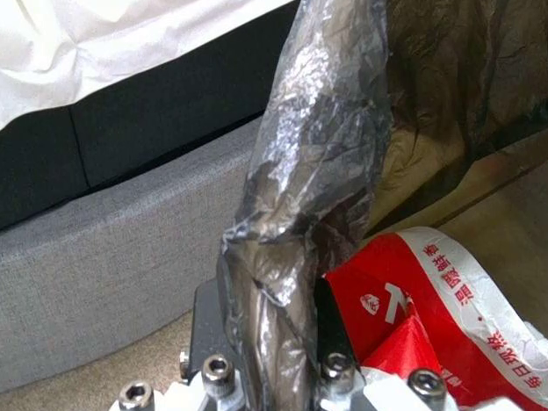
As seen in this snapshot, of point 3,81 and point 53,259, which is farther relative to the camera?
point 53,259

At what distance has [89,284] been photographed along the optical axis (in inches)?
15.43

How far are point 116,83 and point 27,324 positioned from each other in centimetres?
20.3

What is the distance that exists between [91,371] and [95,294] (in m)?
0.09

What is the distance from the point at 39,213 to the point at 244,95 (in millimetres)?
209

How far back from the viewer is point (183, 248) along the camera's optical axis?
0.43 metres

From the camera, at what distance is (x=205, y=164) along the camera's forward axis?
41.5cm

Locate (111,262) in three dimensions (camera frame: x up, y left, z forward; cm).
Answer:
(-4.0, 15.3, 39.1)

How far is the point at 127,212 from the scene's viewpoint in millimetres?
378

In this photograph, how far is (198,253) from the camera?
450 mm

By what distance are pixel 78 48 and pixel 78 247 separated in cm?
13.6

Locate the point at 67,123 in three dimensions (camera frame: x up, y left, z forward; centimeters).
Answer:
(5.1, 16.9, 33.7)

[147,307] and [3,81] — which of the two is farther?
[147,307]

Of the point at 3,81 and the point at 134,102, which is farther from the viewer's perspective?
the point at 134,102

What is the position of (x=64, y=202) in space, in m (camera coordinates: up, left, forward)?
(0.002, 0.191, 0.373)

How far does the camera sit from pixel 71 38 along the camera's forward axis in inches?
11.43

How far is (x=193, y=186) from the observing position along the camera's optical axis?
40.5 cm

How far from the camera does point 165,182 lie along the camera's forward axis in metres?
0.40

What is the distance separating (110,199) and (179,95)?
95mm

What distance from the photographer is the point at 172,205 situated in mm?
398
